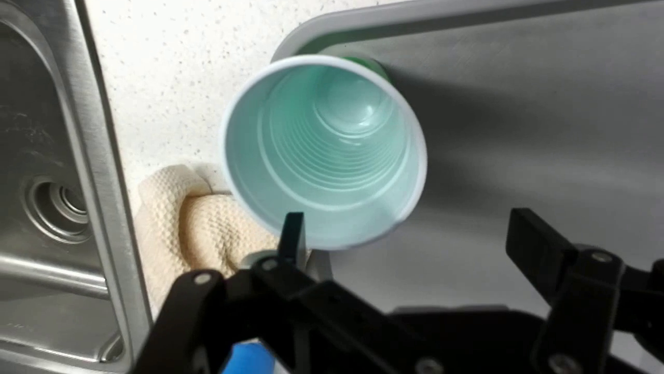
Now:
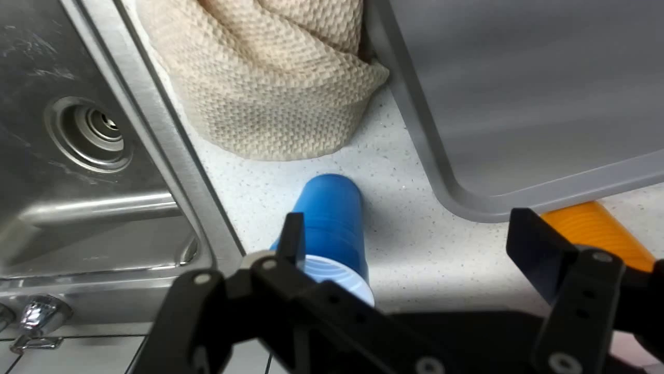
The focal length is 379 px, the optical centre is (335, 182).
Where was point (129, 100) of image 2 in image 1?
[104, 242]
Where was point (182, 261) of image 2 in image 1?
[104, 357]
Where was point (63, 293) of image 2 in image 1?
out of view
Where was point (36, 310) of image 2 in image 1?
out of view
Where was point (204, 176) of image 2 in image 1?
[146, 310]
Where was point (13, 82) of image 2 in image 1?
[4, 150]
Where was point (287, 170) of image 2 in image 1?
hidden
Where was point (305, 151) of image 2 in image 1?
hidden
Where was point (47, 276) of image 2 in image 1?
out of view
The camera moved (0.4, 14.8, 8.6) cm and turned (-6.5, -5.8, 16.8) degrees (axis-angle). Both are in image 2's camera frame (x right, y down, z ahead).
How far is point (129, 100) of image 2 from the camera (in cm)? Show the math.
Same point in image 1: (104, 242)
Lens distortion: small
Corrected for the turn = (104, 242) rotated by (6.5, 5.8, -16.8) degrees = (176, 251)
Shift in y = 251 - 100 = 151 px
Pixels from centre = 251 - 182 = 69 px
Depth = (focal length * move down - pixels from centre * move ahead) / shift = (379 * 14.8 - 69 * 8.6) / 151 = (5609.2 - 593.4) / 151 = 5015.8 / 151 = 33.2 cm
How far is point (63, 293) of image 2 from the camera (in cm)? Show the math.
Same point in image 1: out of view, so can't triangulate
Estimated depth: about 51.0 cm
